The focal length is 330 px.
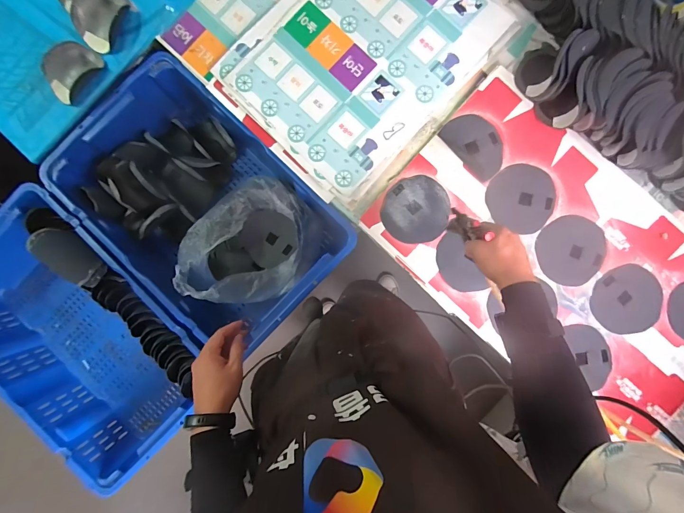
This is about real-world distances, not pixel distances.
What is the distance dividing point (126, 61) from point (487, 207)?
0.93 metres

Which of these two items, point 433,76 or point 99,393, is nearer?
point 433,76

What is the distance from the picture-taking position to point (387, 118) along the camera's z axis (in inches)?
29.67

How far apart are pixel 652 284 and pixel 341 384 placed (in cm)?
76.4

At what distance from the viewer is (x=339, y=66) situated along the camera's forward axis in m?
0.76

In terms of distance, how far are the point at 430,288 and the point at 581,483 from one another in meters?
0.47

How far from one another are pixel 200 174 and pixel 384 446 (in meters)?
0.79

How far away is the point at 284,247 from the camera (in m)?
0.84

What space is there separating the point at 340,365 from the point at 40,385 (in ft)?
3.06

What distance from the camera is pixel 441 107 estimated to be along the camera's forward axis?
753mm

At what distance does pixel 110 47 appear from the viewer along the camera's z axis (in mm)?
790

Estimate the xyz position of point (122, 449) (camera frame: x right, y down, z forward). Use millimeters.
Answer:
(-605, 533, 915)

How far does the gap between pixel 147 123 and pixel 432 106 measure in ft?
2.37

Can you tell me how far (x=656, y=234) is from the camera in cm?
73.4

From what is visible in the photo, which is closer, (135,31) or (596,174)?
(596,174)

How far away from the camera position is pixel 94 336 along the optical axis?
3.191 feet

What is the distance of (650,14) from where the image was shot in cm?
63.8

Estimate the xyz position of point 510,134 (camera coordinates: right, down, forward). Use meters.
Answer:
(0.374, -0.271, 0.737)

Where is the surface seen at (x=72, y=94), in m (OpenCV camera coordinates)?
(-0.634, -0.383, 0.781)

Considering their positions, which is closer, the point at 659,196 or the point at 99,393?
the point at 659,196

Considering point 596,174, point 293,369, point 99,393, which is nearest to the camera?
point 293,369

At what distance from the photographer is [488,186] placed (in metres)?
0.74

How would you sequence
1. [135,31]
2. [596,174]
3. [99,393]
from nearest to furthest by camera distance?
[596,174] → [135,31] → [99,393]
